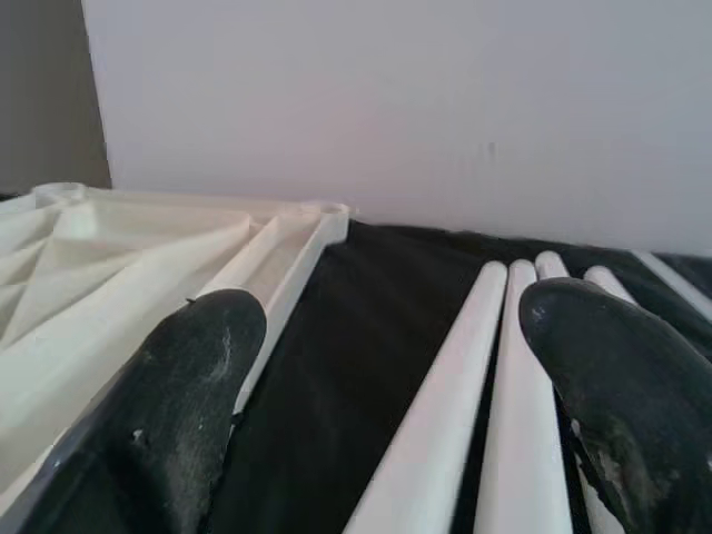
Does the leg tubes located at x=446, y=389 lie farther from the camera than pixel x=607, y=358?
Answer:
Yes
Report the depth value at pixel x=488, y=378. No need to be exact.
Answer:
Approx. 0.27 m
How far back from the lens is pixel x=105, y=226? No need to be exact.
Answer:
Approx. 0.47 m
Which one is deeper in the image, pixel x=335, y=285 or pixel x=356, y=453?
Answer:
Pixel x=335, y=285
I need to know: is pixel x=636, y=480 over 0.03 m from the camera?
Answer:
Yes
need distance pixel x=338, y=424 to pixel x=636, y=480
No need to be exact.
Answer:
Approx. 0.18 m
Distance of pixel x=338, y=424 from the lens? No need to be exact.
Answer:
Approx. 0.23 m
